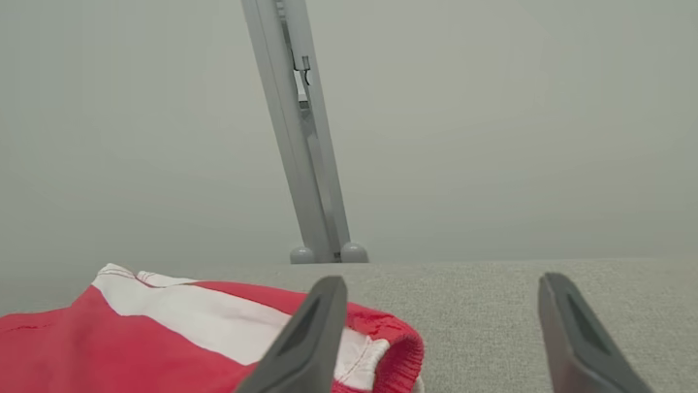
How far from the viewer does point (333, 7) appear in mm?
600

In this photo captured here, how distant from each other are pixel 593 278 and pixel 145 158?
0.638 m

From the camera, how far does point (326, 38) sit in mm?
616

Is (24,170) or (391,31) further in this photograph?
(24,170)

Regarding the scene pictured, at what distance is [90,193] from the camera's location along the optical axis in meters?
0.803

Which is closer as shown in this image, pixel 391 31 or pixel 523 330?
pixel 523 330

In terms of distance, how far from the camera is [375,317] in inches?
8.01

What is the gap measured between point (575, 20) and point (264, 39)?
0.368m

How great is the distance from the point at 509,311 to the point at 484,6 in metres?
0.383

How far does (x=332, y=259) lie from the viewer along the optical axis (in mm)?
745

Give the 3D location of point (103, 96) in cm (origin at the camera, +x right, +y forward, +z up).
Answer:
(-32.7, 72.7, 13.2)

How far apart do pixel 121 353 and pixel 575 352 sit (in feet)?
0.894

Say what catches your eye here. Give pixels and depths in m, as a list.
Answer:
- garment (106,392): 0.252 m

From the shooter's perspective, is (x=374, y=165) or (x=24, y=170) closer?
(x=374, y=165)

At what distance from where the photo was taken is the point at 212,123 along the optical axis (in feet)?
2.286

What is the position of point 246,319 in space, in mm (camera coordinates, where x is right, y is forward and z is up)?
(-60, 290, -73)

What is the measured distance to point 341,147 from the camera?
667mm

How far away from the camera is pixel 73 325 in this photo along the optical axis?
31.0 centimetres
